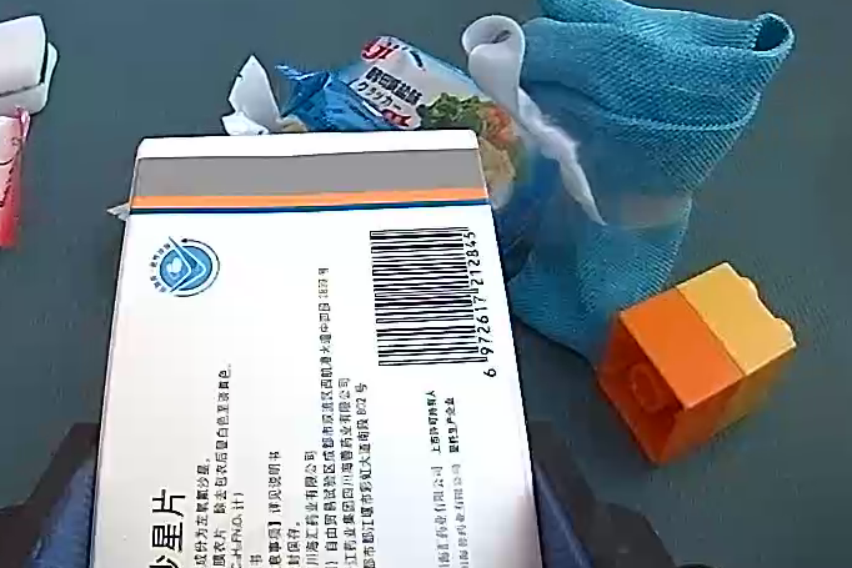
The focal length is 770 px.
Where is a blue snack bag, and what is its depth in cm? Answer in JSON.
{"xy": [415, 95], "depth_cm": 24.9}
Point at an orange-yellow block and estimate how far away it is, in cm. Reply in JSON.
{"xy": [696, 357], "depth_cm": 16.7}
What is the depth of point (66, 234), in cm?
26.7
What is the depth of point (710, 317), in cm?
17.4
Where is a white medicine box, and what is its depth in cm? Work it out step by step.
Pixel: (315, 420)
Opposite edges: (98, 442), (526, 431)
Apparent size = sqrt((526 - 98)^2 + (442 - 431)^2) = 428 px
Actual size ≈ 6.2 cm
Distance = focal length * actual size / apparent size = 770 * 6.2 / 428 = 11.2 cm
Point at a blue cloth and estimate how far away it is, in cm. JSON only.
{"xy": [640, 132], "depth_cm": 15.0}
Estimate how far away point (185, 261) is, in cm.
12.4
